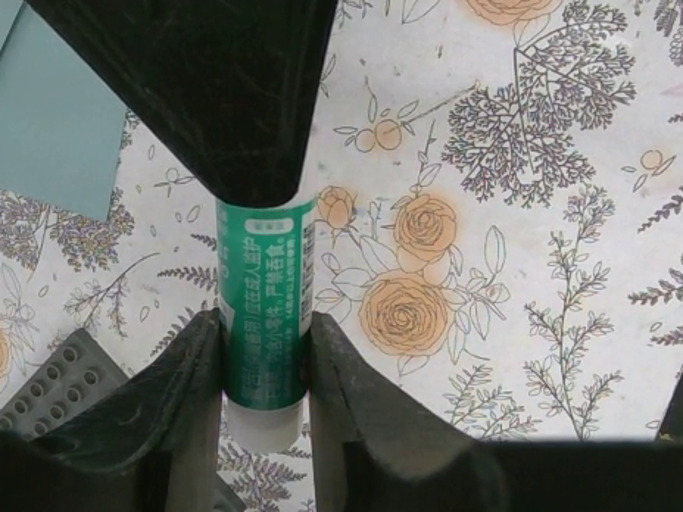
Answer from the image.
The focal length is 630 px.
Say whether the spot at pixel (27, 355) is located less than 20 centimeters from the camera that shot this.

No.

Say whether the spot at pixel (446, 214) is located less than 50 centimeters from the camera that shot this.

Yes.

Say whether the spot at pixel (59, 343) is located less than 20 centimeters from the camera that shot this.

No.

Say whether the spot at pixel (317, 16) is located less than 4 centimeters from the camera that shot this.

No.

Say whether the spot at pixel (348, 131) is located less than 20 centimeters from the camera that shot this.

No.

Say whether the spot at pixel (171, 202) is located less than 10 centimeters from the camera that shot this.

No.

